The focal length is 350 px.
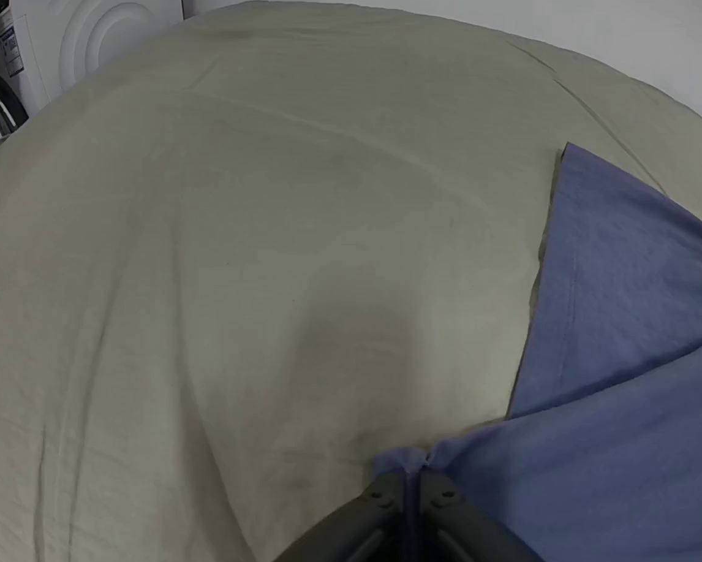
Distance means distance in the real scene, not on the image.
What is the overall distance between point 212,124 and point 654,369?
1.104 feet

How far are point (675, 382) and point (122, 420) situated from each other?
0.259 m

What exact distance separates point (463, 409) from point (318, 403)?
0.053m

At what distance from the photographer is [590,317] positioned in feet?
0.463

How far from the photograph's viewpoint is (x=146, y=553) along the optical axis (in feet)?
0.277

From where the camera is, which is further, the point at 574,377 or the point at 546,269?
the point at 546,269

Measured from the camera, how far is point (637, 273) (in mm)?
159

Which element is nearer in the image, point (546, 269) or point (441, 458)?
point (441, 458)

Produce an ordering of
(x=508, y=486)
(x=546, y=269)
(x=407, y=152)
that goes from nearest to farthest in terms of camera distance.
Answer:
1. (x=508, y=486)
2. (x=546, y=269)
3. (x=407, y=152)

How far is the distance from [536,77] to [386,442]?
0.487m

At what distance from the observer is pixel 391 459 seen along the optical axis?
4.13 inches

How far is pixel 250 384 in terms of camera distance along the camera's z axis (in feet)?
0.406

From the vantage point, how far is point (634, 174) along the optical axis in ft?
0.761

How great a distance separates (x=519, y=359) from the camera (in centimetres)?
12.9

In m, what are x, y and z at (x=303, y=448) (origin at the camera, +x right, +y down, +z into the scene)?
(-0.018, 0.056, 0.109)

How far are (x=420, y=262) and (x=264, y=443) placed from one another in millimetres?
102

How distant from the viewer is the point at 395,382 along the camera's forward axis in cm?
12.3

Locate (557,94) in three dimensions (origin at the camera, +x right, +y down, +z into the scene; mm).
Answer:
(236, -241, 338)

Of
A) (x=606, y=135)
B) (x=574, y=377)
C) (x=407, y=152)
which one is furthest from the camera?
(x=606, y=135)

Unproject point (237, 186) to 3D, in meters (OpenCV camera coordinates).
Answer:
(-0.067, -0.056, 0.196)

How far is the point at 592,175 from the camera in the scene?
0.197 metres

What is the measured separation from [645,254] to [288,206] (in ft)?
0.709

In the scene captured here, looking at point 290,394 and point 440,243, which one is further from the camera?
point 440,243
